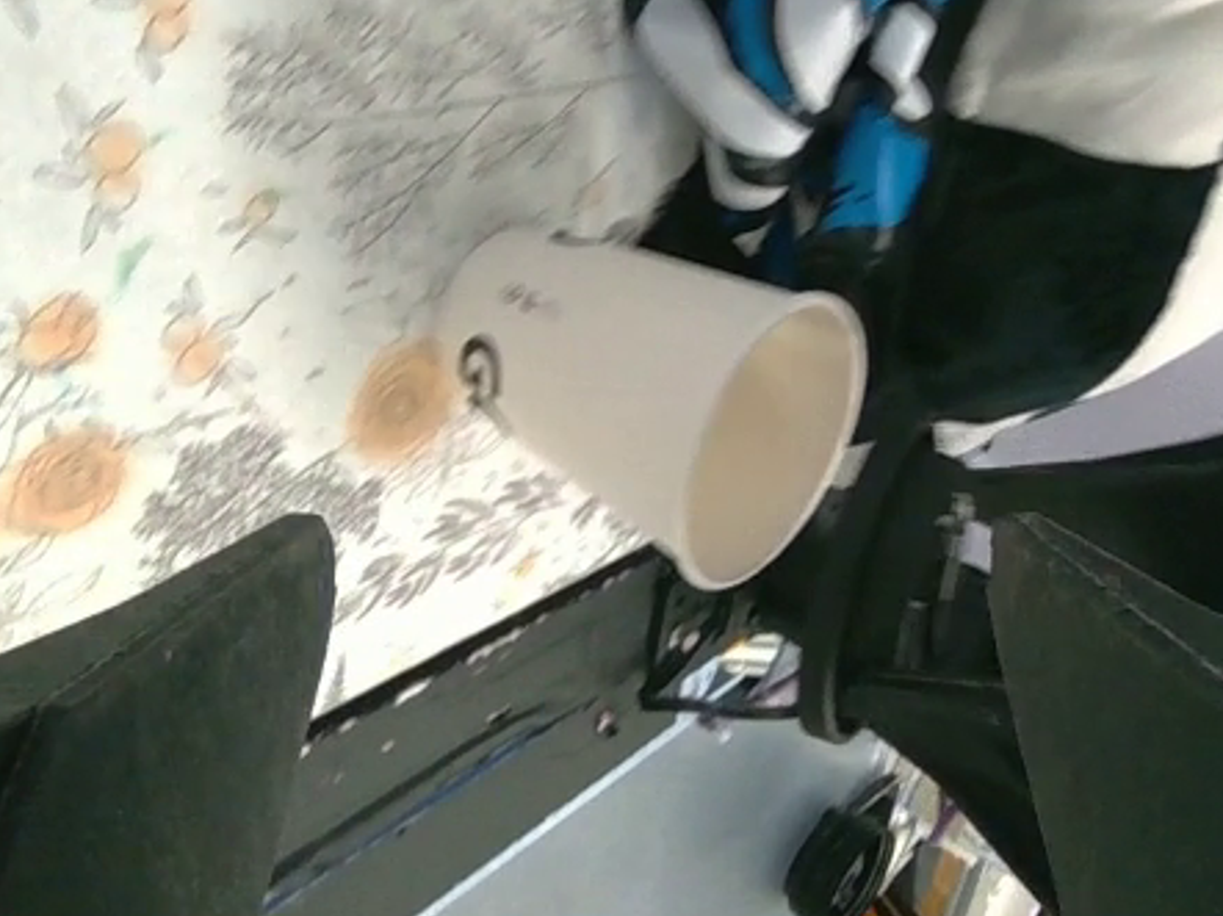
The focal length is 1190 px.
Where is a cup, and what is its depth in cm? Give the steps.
Position in the image: (673, 374)
Edge pixels: (568, 474), (730, 277)
Size in pixels = √((730 − 568)² + (474 − 277)²) = 255 px
True size ≈ 7.2 cm
Distance = focal length × true size ÷ size in pixels = 1190 × 7.2 ÷ 255 = 33.6 cm
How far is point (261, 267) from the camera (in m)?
0.311
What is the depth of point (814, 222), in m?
0.412
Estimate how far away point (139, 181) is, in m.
0.275
